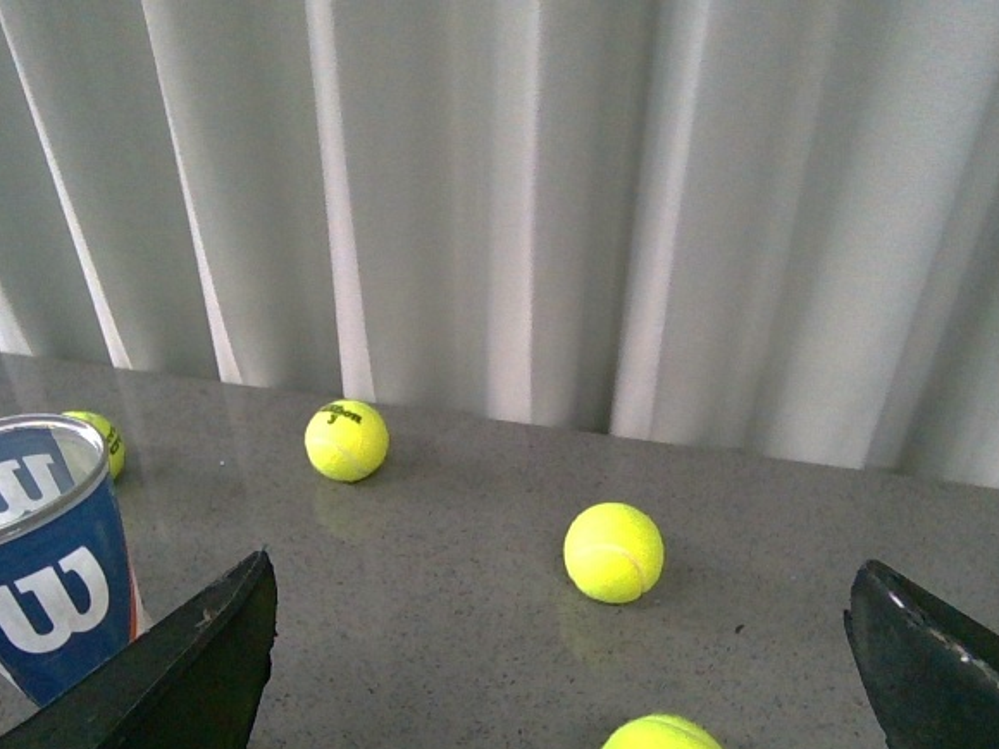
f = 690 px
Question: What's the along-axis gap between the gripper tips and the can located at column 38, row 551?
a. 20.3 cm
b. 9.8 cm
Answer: b.

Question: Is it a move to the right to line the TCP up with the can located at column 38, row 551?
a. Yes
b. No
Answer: b.

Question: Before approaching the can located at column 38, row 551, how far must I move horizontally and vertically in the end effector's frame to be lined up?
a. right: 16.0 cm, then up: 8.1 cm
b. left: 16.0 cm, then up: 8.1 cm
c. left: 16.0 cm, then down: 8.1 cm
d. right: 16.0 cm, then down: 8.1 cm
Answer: c.

